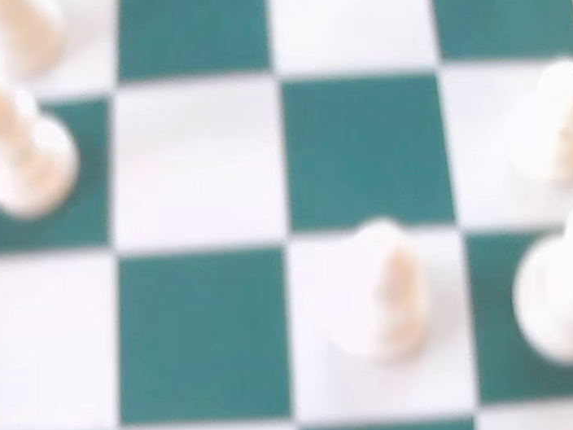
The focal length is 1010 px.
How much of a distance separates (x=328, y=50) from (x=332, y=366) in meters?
0.073

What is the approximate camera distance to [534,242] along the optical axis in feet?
0.694

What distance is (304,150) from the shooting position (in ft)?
0.725

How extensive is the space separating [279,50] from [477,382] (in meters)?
0.087

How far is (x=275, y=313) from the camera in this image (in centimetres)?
21.0

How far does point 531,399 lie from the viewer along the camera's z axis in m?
0.201

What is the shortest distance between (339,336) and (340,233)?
24 millimetres

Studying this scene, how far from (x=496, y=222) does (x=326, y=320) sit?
0.043 meters

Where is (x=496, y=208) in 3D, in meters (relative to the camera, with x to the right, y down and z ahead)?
(0.046, -0.002, 0.214)

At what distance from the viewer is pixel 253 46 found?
23.0 cm

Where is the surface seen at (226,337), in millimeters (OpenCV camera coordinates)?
(-12, 26, 209)

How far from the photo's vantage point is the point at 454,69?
0.740ft

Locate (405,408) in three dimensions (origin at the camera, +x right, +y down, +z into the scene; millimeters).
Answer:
(25, 39, 202)

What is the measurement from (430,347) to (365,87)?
6.0 cm

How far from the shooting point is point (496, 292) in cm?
20.9

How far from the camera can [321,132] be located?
0.222 m

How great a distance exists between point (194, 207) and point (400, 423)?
0.210ft

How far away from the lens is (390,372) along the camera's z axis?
205 millimetres
